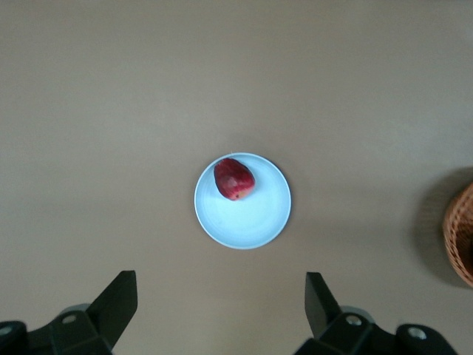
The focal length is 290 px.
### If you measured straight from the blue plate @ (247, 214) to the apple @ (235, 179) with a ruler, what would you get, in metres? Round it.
About 0.11 m

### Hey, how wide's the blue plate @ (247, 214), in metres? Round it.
About 0.20 m

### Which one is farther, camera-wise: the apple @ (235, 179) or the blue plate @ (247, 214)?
The blue plate

